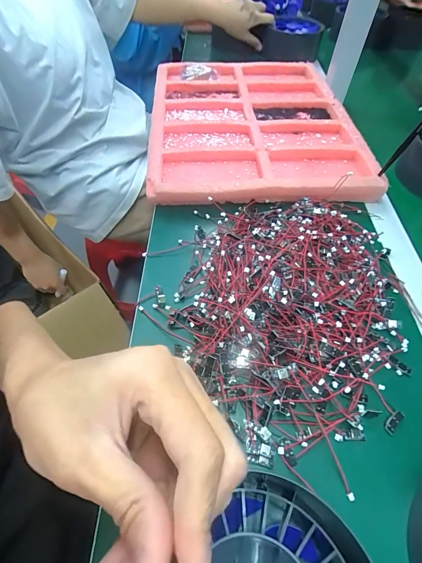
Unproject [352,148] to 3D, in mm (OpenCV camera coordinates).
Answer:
(215, -202, 477)

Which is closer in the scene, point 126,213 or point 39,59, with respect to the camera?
point 39,59

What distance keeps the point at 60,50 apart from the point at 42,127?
131 millimetres

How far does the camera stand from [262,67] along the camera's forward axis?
2.142ft

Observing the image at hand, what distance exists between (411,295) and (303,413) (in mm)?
192

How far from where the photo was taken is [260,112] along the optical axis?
1.807 feet

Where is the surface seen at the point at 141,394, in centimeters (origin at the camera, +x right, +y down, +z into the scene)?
(-2.8, 4.5, 12.5)

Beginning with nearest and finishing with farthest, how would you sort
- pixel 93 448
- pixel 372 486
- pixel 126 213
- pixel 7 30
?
1. pixel 93 448
2. pixel 372 486
3. pixel 7 30
4. pixel 126 213

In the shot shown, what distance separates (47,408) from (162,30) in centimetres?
101.5

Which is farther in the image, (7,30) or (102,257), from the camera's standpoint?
(102,257)

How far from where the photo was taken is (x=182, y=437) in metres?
0.117

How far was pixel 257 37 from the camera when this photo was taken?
0.771 metres

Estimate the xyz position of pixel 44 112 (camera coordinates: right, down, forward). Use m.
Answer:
(-0.302, -0.307, 0.570)

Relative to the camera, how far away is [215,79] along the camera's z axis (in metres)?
0.632

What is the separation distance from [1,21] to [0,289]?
414 millimetres

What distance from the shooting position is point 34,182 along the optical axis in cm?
65.0

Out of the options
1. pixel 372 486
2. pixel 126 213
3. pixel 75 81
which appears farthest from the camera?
pixel 126 213

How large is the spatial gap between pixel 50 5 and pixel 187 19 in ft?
1.385

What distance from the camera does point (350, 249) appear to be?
0.357 metres

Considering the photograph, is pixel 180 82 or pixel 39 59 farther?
pixel 180 82

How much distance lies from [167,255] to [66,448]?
0.277 meters

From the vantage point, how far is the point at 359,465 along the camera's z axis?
251 millimetres

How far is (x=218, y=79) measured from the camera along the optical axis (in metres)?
0.629
